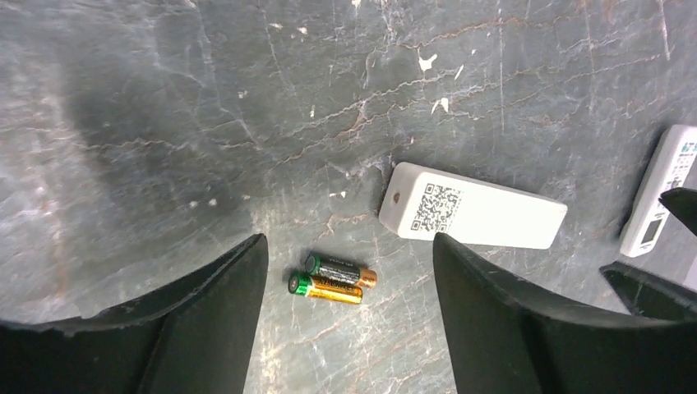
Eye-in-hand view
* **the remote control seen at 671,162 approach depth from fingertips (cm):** 14.4
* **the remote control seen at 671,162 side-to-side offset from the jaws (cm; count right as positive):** 29.0
